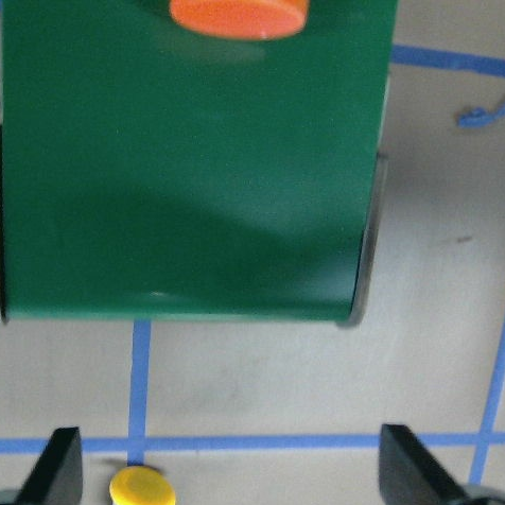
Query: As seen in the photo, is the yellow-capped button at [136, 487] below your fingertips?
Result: Yes.
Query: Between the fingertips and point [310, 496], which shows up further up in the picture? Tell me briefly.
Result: In the picture, the fingertips appear further up.
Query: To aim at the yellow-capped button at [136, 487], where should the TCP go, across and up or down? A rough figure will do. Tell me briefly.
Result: Move the gripper 5 cm left and 9 cm down.
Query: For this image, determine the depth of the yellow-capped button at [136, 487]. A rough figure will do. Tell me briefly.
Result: Estimated at 29 cm.
